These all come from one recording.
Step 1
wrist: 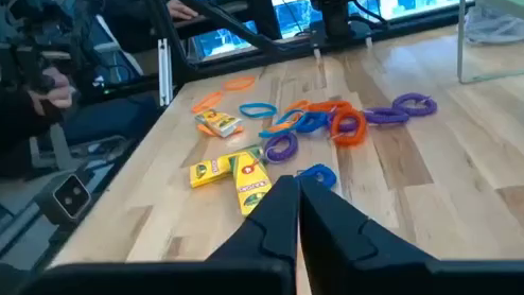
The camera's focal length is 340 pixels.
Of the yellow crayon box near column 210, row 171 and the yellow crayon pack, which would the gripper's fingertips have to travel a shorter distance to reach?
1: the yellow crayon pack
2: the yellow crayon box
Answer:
1
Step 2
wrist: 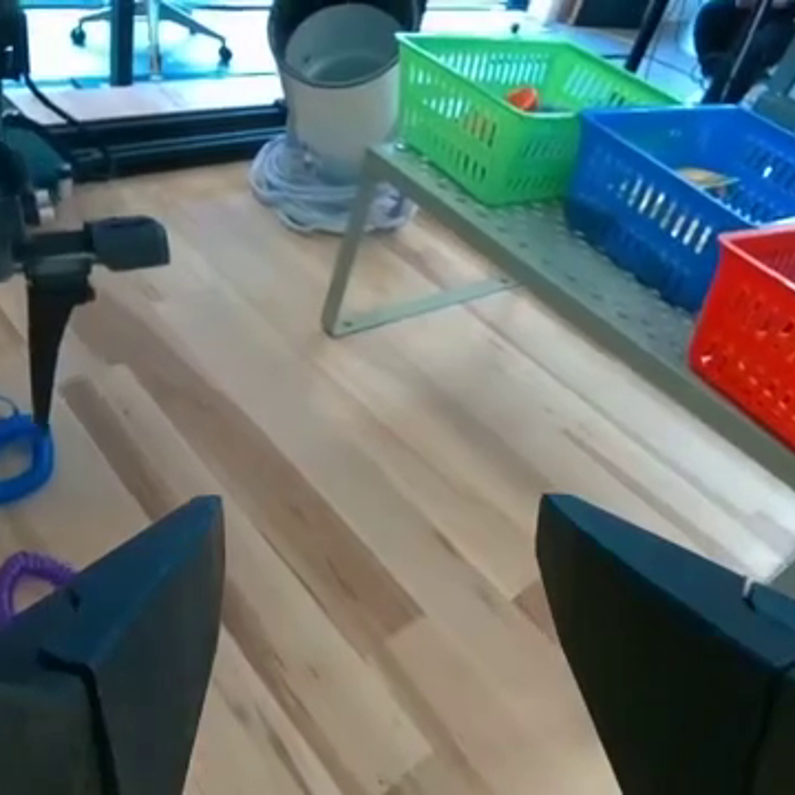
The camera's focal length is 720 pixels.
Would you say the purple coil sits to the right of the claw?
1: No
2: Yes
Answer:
1
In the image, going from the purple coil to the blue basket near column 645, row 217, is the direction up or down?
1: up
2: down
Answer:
1
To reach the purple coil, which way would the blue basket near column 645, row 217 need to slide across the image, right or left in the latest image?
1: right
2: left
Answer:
2
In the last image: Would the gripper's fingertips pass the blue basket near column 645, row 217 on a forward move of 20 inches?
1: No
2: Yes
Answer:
2
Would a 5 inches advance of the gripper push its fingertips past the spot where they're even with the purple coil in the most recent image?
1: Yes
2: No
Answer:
2
